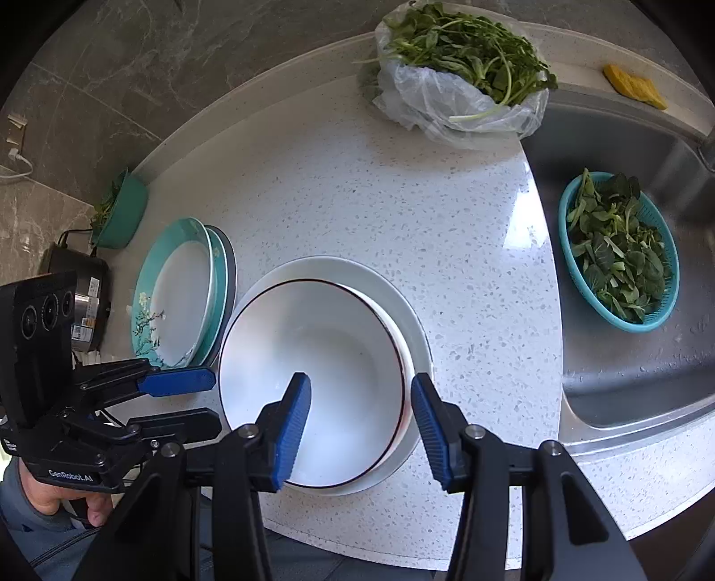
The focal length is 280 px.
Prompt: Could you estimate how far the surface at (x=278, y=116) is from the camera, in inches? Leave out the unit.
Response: 12.4

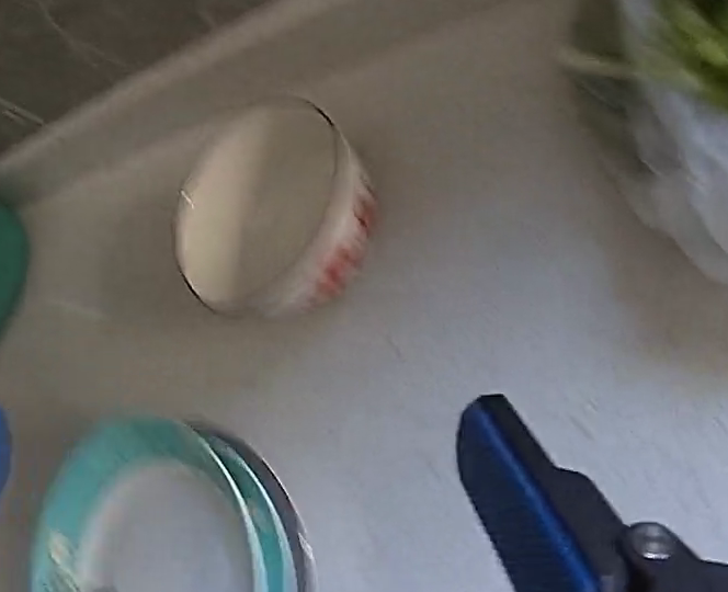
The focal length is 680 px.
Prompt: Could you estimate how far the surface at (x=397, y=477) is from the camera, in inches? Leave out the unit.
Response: 12.2

